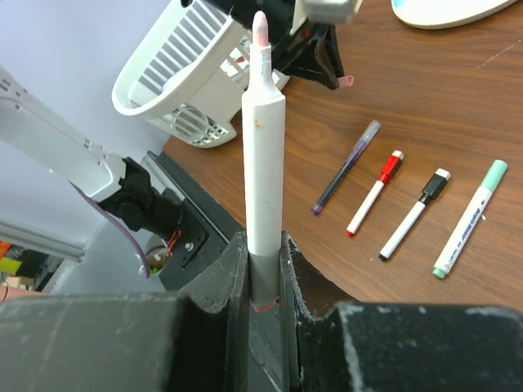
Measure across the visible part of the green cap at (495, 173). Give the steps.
Actual span ≈ 3.0 cm
Edges: (487, 188), (502, 161)
Apparent span = √((502 − 487)² + (188 − 161)²) = 31 px
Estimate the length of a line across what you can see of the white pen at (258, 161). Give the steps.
Actual span ≈ 1.2 cm
Edges: (243, 161), (283, 161)
Apparent span = 283 − 243 = 40 px
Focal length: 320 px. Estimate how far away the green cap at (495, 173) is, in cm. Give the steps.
Distance = focal length × actual span / apparent span = 320 × 3.0 / 31 = 31.0 cm
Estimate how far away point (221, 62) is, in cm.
46.5
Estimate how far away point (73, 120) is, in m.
0.681
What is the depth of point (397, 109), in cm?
40.2
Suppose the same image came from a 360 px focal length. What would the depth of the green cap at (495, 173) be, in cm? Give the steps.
Distance = focal length × actual span / apparent span = 360 × 3.0 / 31 = 34.8 cm
